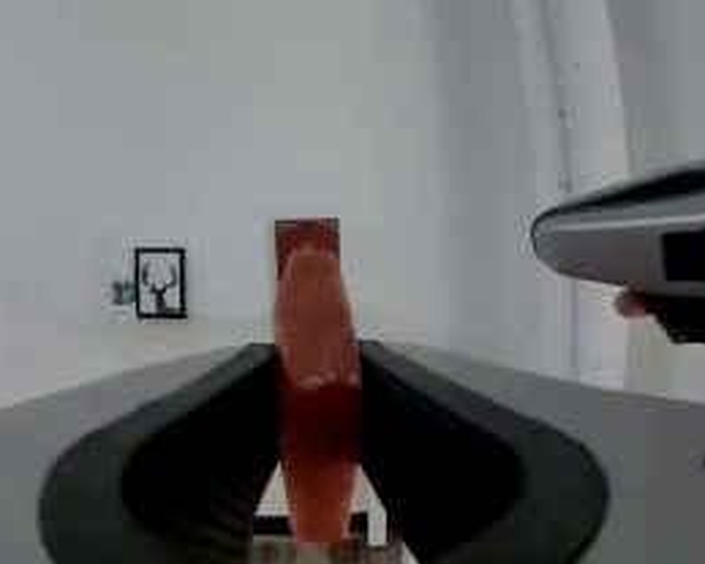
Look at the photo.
**Question:** How far back from the lens is the meat at x=317, y=369?
**Answer:** 10.7 centimetres.

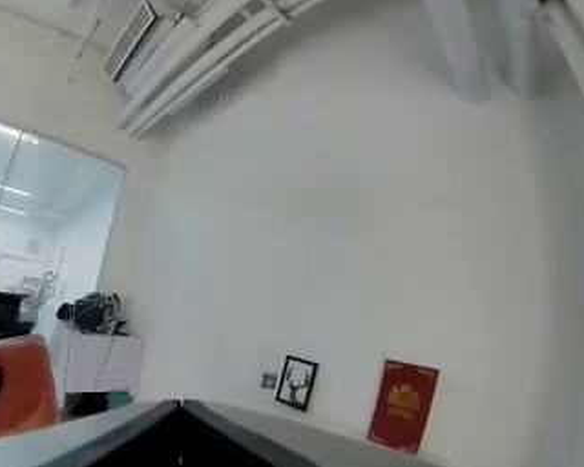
**Question:** How far back from the lens is the meat at x=19, y=382?
**Answer:** 9.0 centimetres.

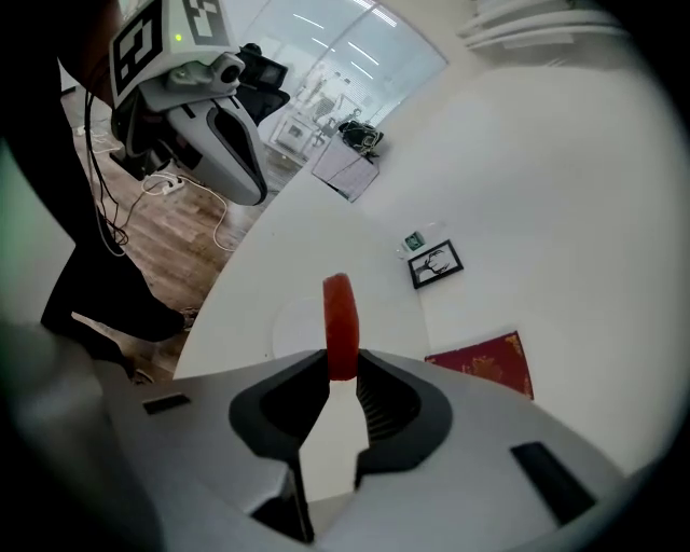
**Question:** How far back from the lens is the meat at x=340, y=313?
**Answer:** 10.0 centimetres.

